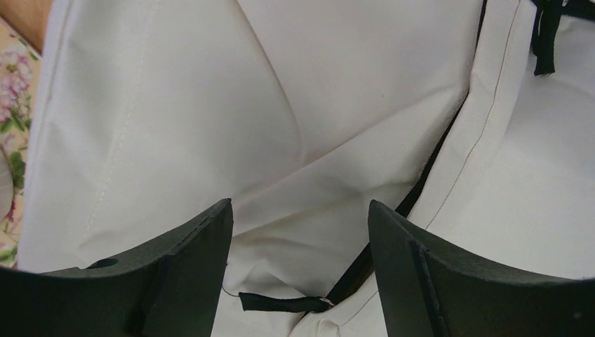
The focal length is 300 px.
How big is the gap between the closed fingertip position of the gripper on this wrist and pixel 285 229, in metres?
0.020

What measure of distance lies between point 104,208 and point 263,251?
96 mm

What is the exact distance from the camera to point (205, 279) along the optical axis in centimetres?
10.7

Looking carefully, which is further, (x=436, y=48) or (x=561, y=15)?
(x=561, y=15)

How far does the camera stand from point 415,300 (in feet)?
0.288

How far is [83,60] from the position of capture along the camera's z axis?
151mm

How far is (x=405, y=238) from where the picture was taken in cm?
9.8

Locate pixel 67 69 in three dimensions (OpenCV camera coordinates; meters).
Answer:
(-0.117, -0.051, 0.149)

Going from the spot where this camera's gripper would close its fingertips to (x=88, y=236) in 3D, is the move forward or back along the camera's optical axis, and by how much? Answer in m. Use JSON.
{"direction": "forward", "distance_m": 0.026}

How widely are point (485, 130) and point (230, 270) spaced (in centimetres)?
15.1

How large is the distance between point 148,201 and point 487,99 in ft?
0.606

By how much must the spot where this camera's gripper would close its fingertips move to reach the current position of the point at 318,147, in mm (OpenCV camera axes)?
(9, -29, 4)

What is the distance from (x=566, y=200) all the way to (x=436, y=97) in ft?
0.346

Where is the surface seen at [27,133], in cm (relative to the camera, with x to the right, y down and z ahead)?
(-25.4, -3.5, 27.5)

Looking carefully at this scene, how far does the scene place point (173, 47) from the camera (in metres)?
0.156

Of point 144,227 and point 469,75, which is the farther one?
point 144,227

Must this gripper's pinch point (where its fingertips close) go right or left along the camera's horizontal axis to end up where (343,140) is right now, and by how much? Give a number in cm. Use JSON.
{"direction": "right", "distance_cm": 2.2}

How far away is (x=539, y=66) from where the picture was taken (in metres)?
0.169

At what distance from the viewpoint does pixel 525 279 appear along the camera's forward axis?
60 millimetres

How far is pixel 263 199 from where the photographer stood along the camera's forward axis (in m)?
0.156

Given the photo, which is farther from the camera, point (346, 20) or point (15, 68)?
point (15, 68)

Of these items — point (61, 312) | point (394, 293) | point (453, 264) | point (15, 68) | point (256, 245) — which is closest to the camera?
point (61, 312)

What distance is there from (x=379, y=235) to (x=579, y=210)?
0.448 feet

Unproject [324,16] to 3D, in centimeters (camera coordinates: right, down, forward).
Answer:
(1.1, -8.0, 15.5)

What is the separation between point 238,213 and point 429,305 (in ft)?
0.345

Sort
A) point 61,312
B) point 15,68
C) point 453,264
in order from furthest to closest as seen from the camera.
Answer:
point 15,68
point 453,264
point 61,312

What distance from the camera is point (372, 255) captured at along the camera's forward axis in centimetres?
14.6
